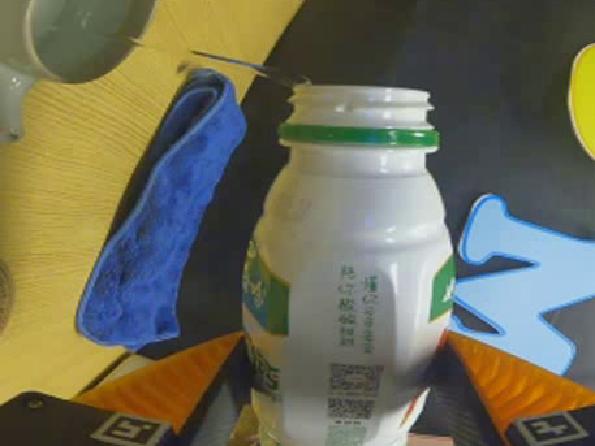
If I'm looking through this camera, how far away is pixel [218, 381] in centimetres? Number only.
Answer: 11.0
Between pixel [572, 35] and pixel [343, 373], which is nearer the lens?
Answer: pixel [343, 373]
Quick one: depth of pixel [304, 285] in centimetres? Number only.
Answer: 10.3
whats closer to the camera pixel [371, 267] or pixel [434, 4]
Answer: pixel [371, 267]
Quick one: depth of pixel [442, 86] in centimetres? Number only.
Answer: 62.8
